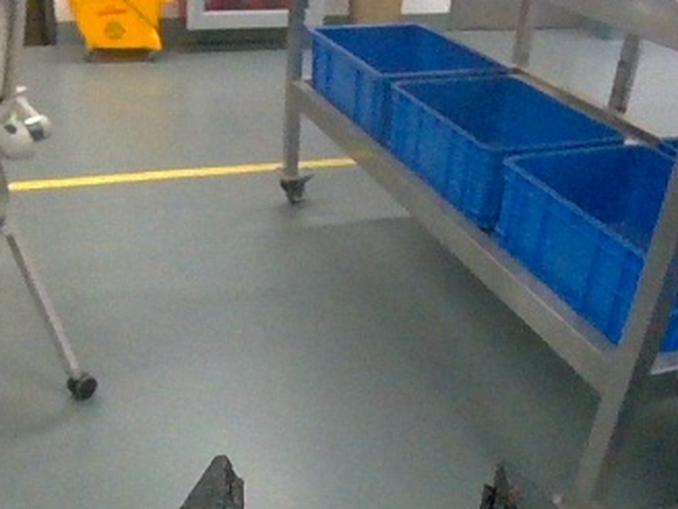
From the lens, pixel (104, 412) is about 165.0 cm away.
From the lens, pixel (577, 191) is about 165.6 cm away.
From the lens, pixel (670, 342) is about 127.2 cm away.
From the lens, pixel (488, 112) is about 206.5 cm away.
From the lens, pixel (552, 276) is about 143.7 cm away.
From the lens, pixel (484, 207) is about 161.6 cm away.
